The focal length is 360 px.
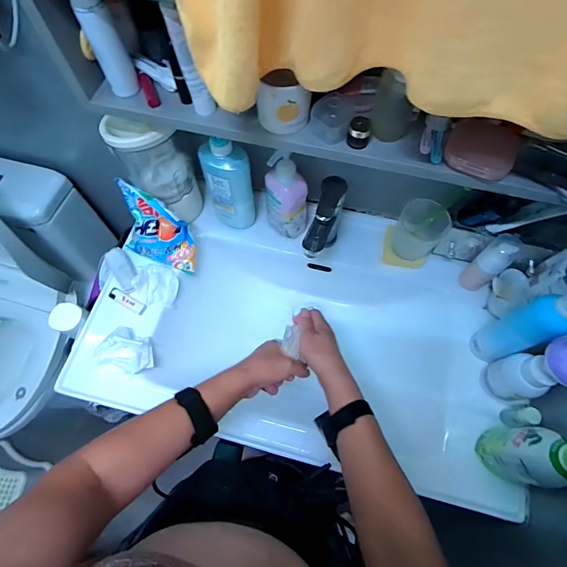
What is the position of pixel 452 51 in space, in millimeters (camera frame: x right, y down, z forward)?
(140, -193, 299)

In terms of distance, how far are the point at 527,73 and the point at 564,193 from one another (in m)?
0.200

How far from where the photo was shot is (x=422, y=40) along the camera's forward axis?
0.300m

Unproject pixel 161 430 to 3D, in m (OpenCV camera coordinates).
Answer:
(-0.140, 0.167, 0.411)

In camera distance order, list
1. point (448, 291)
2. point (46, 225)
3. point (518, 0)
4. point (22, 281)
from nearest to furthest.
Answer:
point (518, 0), point (448, 291), point (46, 225), point (22, 281)

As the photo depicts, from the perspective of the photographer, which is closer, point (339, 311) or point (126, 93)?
point (126, 93)

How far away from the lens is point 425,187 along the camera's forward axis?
0.672 metres

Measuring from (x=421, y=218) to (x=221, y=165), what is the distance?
0.365 metres

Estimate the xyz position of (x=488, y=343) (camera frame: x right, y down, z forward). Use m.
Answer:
(0.362, 0.106, 0.636)

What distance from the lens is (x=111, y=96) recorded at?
0.518m

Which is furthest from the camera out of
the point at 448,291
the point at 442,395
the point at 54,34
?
the point at 448,291

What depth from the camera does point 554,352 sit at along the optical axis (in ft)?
1.611

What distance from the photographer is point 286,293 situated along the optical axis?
2.792 feet

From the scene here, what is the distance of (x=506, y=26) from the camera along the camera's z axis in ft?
0.894

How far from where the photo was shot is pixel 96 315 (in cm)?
69.5

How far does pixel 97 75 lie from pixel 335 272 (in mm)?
552

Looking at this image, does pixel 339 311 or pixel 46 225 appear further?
pixel 46 225

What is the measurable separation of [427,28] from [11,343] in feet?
4.606

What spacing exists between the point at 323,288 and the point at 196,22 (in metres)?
0.580

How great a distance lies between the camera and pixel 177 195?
2.253 ft

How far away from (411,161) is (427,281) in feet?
1.030

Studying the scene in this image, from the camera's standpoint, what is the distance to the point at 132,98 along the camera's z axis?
1.674 feet
